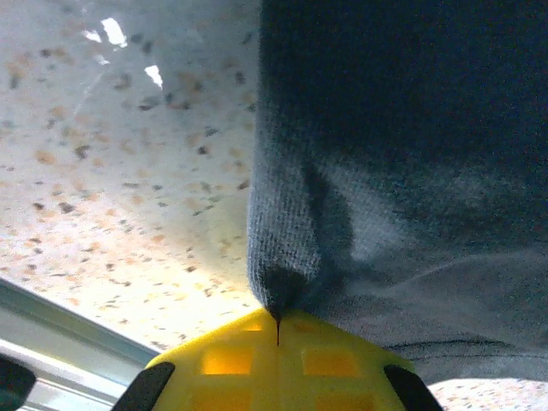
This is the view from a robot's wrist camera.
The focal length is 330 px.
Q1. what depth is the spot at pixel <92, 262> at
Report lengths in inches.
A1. 4 inches

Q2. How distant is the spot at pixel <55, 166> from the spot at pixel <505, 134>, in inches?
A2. 4 inches

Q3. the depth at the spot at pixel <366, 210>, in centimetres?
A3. 7 centimetres

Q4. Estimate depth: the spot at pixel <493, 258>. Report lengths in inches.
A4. 3 inches

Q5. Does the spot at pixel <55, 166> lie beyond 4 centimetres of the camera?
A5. Yes

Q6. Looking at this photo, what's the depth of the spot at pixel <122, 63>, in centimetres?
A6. 6 centimetres

